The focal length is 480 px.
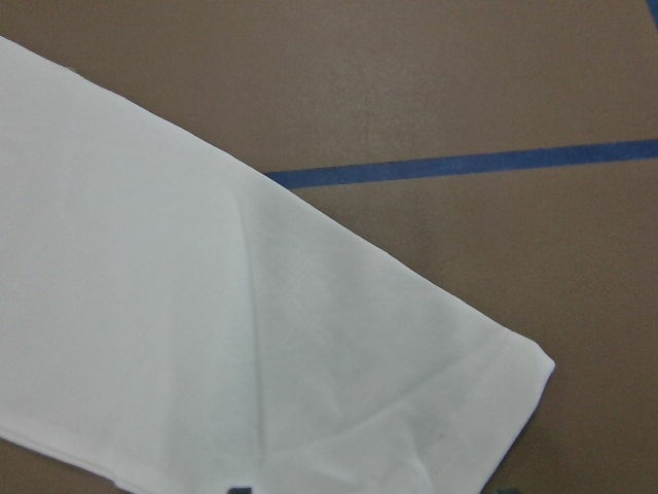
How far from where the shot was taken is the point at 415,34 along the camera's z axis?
0.258 m

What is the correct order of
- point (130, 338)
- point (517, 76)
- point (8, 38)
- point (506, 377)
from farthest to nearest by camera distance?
1. point (8, 38)
2. point (517, 76)
3. point (130, 338)
4. point (506, 377)

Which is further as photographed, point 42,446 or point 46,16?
point 46,16

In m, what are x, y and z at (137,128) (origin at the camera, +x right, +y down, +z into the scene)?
(-0.102, -0.062, 0.251)

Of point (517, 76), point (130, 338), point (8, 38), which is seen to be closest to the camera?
point (130, 338)

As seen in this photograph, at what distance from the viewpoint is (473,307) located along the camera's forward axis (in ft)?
0.657

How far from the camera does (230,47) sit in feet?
0.877

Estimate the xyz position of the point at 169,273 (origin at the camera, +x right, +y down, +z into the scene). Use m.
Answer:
(-0.074, 0.013, 0.217)

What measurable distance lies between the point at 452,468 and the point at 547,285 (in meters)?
0.084

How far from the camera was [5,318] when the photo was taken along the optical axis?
0.217m

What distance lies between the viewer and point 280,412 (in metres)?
0.189

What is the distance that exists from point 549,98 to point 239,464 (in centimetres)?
21.9

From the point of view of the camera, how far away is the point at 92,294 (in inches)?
8.57

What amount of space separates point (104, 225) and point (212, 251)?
58 millimetres

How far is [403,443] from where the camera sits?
18.1cm

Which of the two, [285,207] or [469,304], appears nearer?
[469,304]

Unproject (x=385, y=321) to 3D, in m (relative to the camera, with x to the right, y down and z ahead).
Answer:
(0.023, 0.032, 0.200)

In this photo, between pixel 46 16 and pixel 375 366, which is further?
pixel 46 16

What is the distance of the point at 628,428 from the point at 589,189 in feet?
0.332

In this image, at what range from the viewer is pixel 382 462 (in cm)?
17.9

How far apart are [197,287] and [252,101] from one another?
0.104 meters

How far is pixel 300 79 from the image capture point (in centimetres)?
25.4

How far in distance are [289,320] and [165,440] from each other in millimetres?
68
